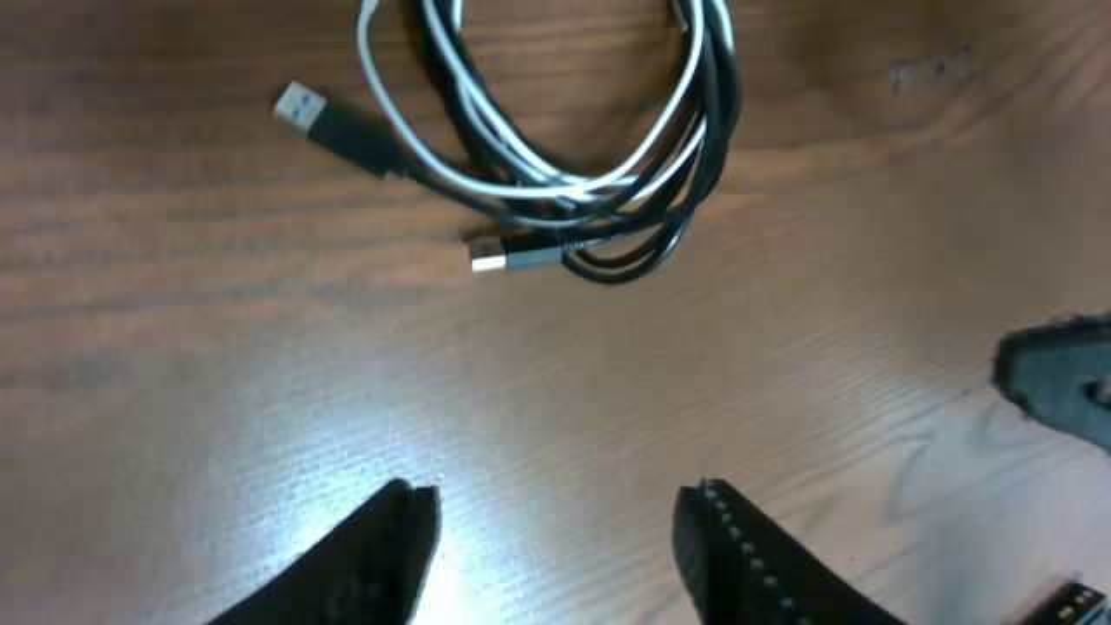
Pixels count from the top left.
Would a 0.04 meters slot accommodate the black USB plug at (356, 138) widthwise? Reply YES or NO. YES
